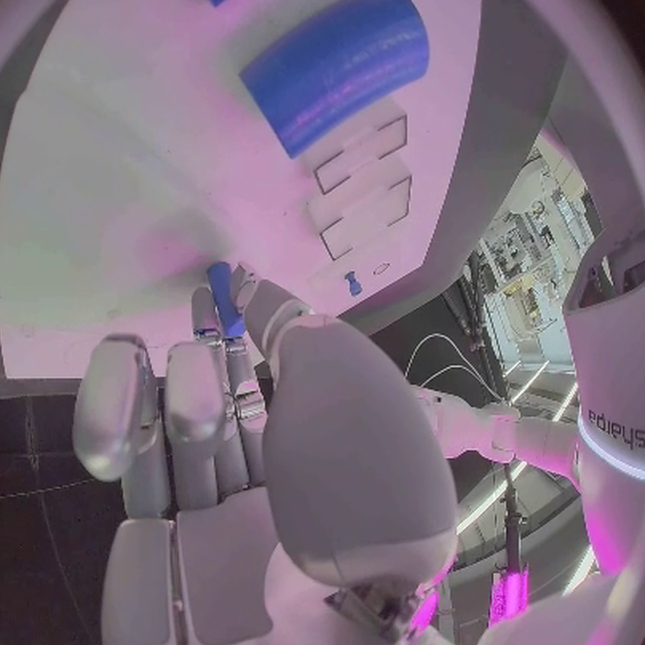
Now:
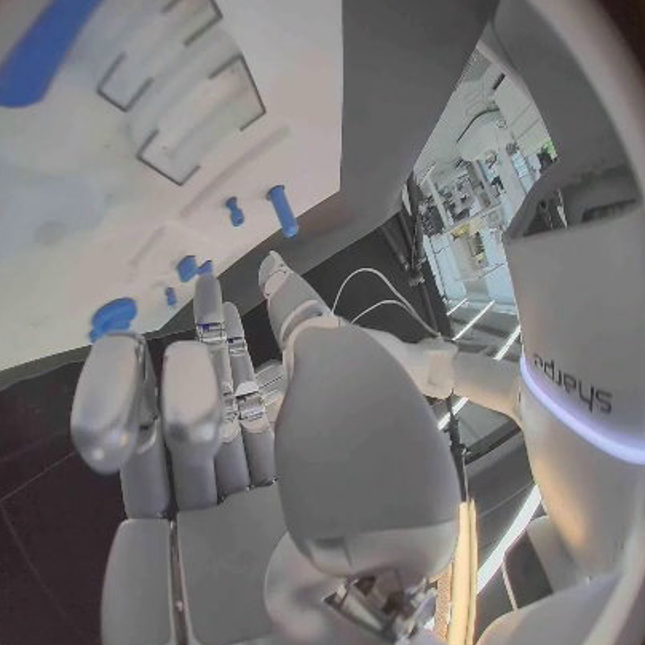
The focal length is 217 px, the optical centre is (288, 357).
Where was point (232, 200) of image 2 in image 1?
[351, 273]
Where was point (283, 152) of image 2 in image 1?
[396, 238]
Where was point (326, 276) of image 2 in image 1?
[396, 341]
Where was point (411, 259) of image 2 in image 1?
[471, 323]
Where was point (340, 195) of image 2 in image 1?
[420, 269]
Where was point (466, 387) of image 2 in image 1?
[527, 451]
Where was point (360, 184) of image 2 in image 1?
[437, 259]
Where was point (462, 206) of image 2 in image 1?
[513, 262]
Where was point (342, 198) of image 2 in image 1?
[420, 271]
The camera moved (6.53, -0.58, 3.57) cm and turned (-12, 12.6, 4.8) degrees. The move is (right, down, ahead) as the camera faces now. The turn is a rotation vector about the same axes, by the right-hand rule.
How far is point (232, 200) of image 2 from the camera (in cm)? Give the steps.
In image 1: (351, 273)
Lens distortion: too large to triangulate
Depth by eye ~ 17.9 cm
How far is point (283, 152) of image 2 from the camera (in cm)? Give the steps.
In image 1: (396, 238)
Lens distortion: too large to triangulate
Depth by eye ~ 16.0 cm
